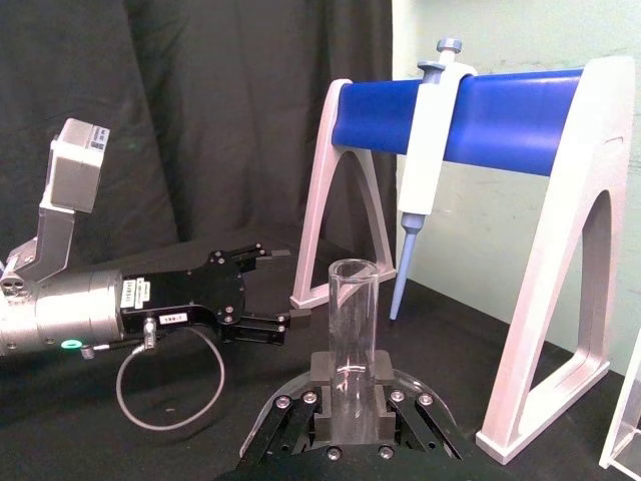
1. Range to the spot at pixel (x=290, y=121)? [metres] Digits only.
0.786
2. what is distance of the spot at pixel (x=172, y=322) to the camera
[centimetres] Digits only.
31.6
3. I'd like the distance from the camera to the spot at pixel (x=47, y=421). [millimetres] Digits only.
354
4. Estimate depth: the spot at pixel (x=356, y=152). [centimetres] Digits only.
49.1
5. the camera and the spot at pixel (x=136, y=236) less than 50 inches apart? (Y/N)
Y
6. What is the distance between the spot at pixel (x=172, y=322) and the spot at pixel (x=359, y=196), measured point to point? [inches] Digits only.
25.9
